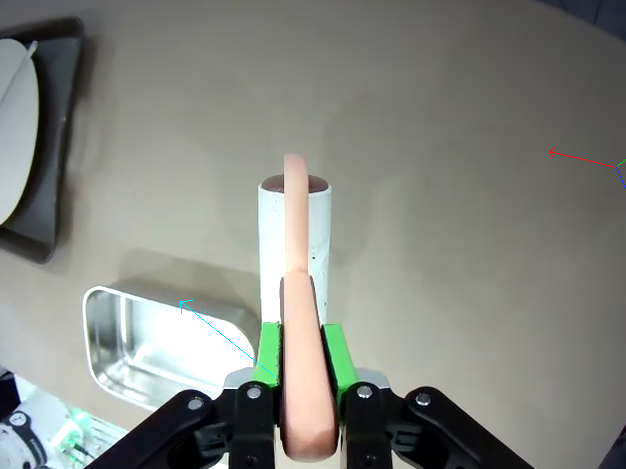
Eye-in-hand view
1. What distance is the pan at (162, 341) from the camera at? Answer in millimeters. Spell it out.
three hundred eighty millimetres
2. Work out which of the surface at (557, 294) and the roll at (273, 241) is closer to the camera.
the roll at (273, 241)
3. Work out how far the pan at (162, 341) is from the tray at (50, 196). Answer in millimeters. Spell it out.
two hundred fifteen millimetres
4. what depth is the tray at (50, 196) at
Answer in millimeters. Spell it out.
three hundred fifty-nine millimetres
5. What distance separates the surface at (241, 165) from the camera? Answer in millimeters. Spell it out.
three hundred thirty-three millimetres
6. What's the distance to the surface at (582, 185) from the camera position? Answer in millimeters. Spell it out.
two hundred ninety-three millimetres
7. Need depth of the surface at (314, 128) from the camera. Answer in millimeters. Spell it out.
three hundred eighteen millimetres
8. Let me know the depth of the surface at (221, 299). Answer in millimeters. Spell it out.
three hundred sixty-one millimetres
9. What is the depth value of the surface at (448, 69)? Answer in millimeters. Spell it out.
two hundred ninety-three millimetres
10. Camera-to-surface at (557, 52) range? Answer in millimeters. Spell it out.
two hundred seventy-three millimetres
